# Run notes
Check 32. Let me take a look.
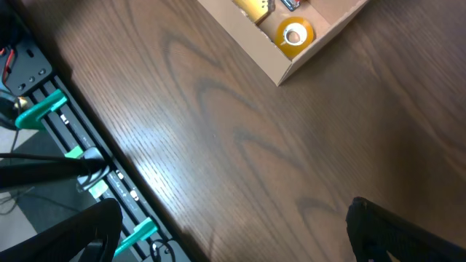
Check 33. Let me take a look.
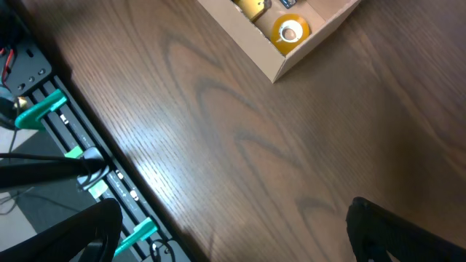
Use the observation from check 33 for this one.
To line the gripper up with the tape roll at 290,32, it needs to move 8.8 cm right.
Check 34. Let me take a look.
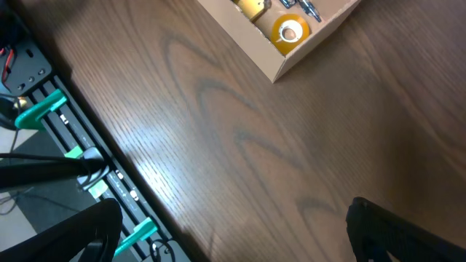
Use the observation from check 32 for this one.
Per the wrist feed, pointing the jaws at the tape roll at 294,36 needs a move up.
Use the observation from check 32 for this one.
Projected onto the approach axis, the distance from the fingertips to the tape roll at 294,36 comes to 31.6 cm.
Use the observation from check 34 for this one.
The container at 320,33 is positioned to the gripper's right.
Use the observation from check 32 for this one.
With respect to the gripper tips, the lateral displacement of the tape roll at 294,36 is 9.5 cm right.
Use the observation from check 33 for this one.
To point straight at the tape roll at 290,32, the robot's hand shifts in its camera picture up.
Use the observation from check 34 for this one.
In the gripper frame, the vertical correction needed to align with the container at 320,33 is 6.0 cm up.
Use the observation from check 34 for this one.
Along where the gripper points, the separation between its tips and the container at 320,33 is 22.5 cm.
